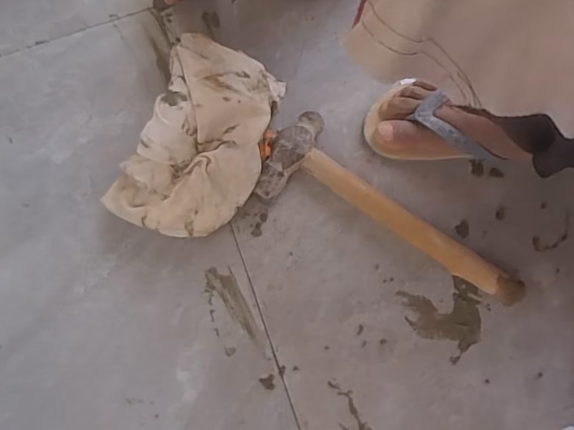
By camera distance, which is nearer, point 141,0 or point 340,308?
point 340,308

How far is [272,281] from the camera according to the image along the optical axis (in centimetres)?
53.9

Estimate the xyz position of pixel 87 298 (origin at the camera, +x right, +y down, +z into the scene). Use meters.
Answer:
(-0.222, 0.093, 0.532)

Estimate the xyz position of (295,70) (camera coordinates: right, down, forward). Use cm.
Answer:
(1.0, -17.9, 60.1)

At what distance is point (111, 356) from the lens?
51.8cm

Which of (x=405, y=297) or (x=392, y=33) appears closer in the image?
(x=392, y=33)

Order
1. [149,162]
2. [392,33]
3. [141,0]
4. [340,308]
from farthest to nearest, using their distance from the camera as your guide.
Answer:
[141,0] > [340,308] > [149,162] > [392,33]

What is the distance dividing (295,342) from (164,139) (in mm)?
254

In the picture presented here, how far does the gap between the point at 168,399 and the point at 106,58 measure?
0.414m

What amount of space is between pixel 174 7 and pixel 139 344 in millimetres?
416

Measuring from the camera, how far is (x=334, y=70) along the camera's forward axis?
601mm

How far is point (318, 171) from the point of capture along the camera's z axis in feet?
1.779

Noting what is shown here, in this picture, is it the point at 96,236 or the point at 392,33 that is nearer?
the point at 392,33

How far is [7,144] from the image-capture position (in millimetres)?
573

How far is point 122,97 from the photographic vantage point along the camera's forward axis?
0.588 meters

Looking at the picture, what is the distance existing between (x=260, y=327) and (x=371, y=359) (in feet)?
0.401

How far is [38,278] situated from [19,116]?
20.5 cm

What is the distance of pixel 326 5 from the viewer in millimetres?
618

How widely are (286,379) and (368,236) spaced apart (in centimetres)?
18.0

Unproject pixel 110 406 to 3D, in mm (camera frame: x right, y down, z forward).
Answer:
(-185, 199, 502)

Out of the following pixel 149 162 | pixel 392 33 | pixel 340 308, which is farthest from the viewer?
pixel 340 308

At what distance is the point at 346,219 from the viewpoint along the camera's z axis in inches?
22.00

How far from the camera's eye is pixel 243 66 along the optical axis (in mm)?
516
